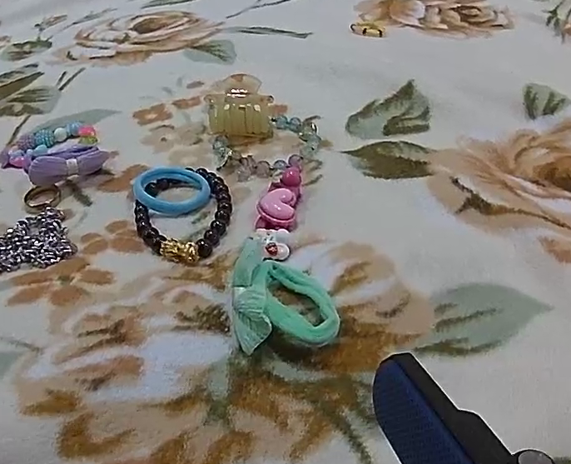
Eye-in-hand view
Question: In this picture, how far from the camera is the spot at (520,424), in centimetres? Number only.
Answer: 16.7

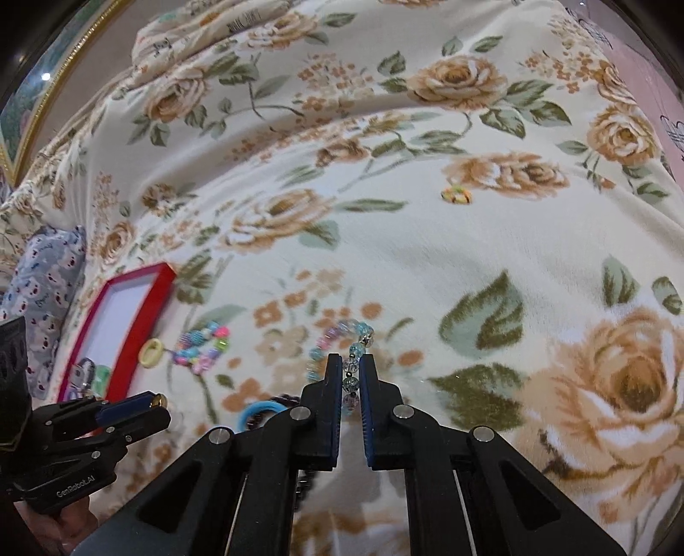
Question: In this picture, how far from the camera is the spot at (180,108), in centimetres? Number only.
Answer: 37.3

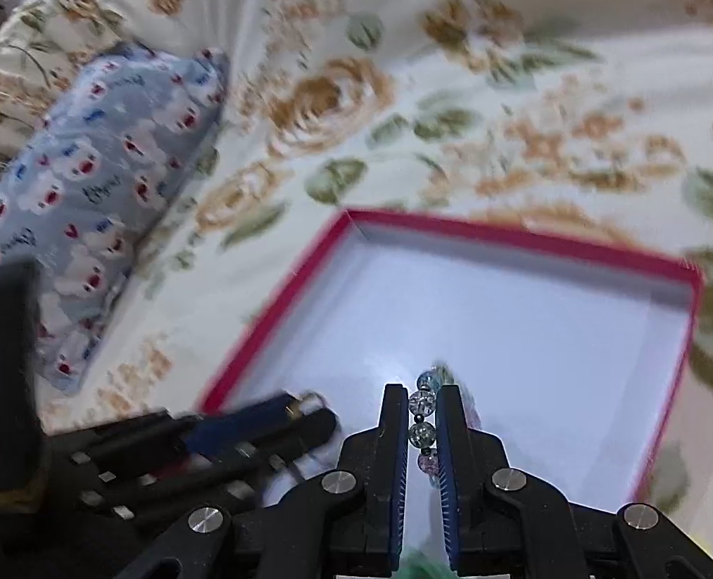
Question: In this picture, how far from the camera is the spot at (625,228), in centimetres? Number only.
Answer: 20.0

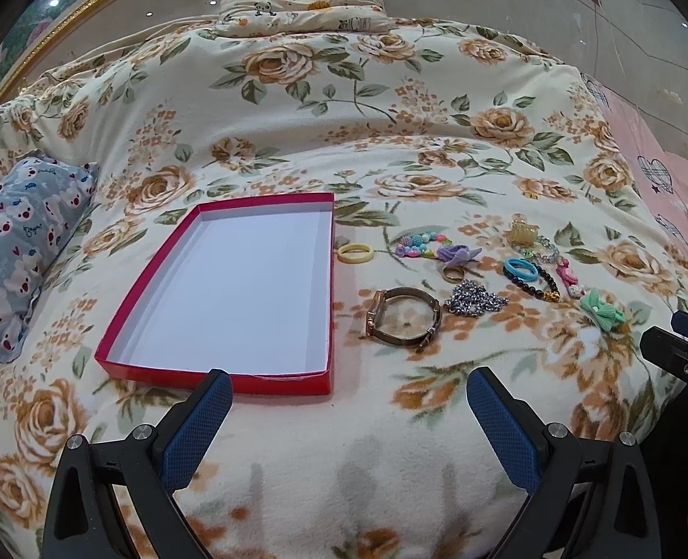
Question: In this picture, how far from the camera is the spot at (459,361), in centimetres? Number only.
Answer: 18.6

